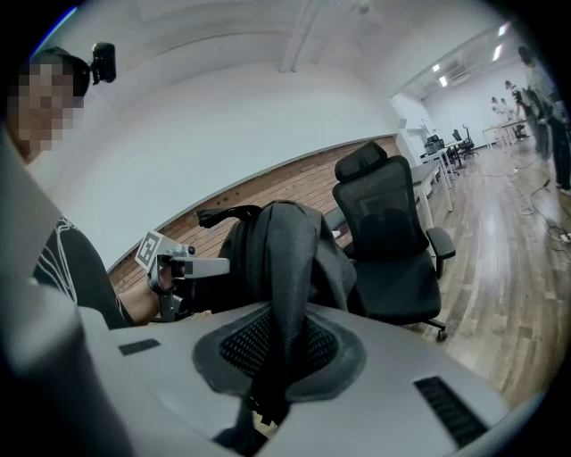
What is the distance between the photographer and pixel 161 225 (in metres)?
0.90

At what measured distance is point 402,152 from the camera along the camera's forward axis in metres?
1.89

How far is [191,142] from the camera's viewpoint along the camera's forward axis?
2.969 feet

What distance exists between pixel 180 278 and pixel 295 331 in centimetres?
19.7

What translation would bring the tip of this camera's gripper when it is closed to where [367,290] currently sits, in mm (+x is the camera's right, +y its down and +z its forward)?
(488, 306, 592)

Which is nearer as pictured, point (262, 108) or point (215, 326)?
point (215, 326)

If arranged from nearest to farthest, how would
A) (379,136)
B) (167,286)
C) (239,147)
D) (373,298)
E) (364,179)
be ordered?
(167,286) < (373,298) < (364,179) < (239,147) < (379,136)

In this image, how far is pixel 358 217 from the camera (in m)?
0.85

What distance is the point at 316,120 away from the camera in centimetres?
125.4

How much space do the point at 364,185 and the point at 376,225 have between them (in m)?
0.27

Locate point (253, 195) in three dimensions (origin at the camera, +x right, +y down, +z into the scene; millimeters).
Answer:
(-303, -327, 1201)

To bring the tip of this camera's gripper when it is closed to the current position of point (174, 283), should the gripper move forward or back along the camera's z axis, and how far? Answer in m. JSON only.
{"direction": "forward", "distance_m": 0.069}

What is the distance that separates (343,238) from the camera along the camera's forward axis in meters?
1.55

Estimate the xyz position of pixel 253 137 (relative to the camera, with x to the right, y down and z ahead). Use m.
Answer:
(-0.300, -0.855, 1.070)

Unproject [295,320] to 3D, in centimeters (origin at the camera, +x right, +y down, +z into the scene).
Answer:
(0.7, 6.5, 8.7)

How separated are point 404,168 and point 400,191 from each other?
0.13m

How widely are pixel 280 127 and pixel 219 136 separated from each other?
584mm

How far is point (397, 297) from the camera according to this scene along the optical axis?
533mm

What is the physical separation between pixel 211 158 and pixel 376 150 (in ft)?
4.00

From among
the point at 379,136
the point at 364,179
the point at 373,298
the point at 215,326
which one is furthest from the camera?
the point at 379,136

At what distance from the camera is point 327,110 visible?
51.21 inches

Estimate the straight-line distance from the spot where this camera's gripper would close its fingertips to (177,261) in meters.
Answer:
0.18

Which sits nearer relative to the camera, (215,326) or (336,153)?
(215,326)

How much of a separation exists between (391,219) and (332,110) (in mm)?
1581

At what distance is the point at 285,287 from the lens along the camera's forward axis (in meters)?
0.10

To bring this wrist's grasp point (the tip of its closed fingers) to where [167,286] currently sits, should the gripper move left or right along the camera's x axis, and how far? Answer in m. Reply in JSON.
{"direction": "left", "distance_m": 0.192}
